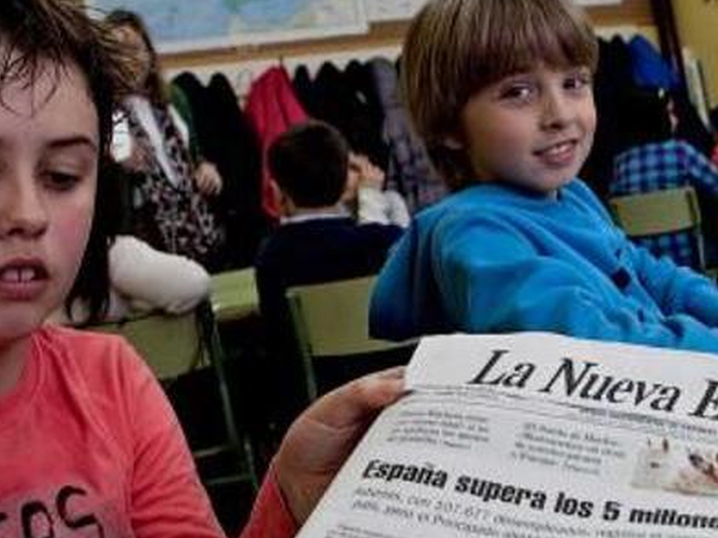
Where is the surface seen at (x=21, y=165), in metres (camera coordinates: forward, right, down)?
(0.69, -0.20, -0.06)

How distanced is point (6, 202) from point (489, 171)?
0.76m

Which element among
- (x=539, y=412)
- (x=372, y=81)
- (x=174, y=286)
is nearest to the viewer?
(x=539, y=412)

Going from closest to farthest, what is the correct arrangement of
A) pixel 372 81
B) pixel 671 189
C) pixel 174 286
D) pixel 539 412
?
1. pixel 539 412
2. pixel 174 286
3. pixel 671 189
4. pixel 372 81

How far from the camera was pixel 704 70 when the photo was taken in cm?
558

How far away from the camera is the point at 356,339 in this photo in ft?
7.51

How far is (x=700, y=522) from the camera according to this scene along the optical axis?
46cm

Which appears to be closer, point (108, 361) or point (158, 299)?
point (108, 361)

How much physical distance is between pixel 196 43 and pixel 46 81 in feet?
13.5

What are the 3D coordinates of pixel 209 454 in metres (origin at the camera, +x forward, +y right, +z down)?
(2.44, -0.32, 0.40)

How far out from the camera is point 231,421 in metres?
2.47

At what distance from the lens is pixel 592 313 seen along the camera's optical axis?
1027mm

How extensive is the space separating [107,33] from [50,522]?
0.35 m

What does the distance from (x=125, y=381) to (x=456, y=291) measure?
1.42ft

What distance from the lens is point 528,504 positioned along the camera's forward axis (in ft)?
1.60

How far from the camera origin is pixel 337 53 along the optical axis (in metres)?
4.93

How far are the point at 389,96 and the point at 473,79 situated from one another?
3.54 meters

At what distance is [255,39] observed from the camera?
15.7ft

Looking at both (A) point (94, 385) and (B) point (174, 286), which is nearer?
(A) point (94, 385)

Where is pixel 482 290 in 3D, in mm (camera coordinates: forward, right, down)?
(1105, 125, 21)

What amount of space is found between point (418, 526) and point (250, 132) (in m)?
4.17

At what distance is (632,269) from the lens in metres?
1.33

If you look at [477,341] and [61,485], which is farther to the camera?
[61,485]
